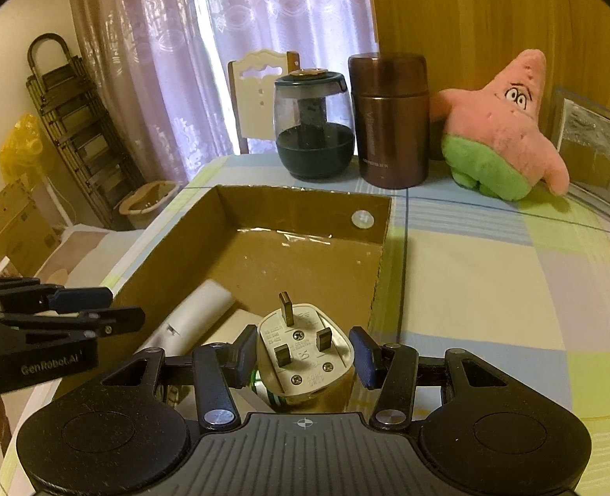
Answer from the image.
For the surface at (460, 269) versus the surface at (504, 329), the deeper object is the surface at (460, 269).
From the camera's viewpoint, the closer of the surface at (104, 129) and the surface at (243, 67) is the surface at (243, 67).
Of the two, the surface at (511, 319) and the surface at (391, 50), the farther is the surface at (391, 50).
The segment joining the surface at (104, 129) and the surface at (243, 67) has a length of 1288mm.
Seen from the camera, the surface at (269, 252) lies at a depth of 336mm.
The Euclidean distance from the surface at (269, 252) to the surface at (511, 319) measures 270mm.
